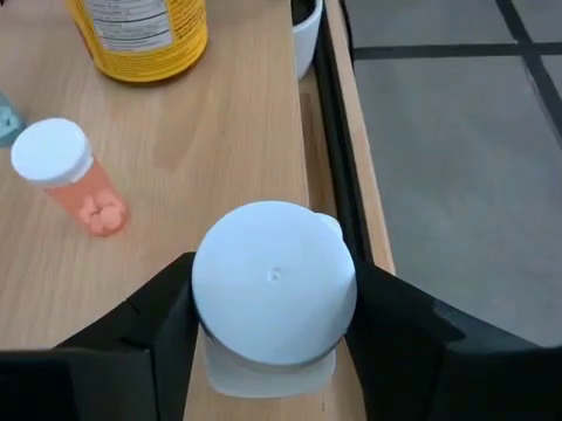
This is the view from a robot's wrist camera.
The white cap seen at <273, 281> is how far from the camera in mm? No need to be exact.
93mm or so.
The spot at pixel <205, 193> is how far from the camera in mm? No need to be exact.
200mm or so.
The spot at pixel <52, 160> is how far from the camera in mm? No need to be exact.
129mm or so.
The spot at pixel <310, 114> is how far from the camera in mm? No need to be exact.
416mm or so.
